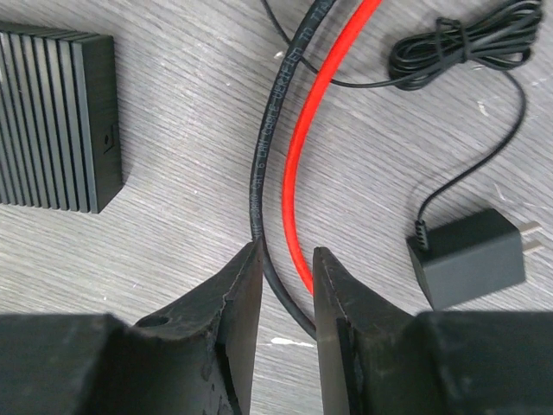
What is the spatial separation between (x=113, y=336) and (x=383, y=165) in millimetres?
161

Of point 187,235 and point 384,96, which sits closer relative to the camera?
point 384,96

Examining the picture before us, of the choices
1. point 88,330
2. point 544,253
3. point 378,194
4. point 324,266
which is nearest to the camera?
point 88,330

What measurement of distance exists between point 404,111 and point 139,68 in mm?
115

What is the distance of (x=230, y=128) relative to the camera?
0.550ft

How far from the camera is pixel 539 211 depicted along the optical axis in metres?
0.193

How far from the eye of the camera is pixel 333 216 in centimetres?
19.0

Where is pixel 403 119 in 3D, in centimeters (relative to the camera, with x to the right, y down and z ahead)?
(5.8, -4.0, 16.8)

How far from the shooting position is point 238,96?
161mm

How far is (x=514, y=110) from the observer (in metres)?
0.168

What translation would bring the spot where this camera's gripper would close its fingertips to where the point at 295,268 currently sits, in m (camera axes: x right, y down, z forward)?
(0.007, 0.016, 0.055)

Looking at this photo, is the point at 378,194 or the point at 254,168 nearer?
the point at 254,168

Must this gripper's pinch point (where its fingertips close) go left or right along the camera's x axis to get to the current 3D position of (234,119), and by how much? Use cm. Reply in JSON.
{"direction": "left", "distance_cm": 2.1}

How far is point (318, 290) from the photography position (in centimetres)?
11.0

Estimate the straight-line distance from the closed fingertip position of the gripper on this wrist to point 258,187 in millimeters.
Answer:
34

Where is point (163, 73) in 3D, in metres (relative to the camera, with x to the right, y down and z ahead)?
(-0.046, -0.055, 0.156)

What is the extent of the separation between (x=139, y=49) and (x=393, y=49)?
10.1 cm

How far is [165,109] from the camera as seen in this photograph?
0.534 ft

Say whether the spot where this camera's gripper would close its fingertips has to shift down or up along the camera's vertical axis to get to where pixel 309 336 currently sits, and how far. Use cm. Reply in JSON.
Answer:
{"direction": "down", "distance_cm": 6.2}

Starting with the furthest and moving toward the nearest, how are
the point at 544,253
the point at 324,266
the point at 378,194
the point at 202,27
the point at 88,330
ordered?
the point at 544,253
the point at 378,194
the point at 202,27
the point at 324,266
the point at 88,330

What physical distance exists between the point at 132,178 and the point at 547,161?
0.203 metres

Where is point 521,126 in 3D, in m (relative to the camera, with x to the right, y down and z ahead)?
(0.115, -0.038, 0.169)

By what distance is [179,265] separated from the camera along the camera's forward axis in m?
0.201

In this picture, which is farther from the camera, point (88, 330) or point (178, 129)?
point (178, 129)

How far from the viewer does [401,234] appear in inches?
7.76

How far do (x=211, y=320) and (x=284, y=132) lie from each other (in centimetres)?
11.2
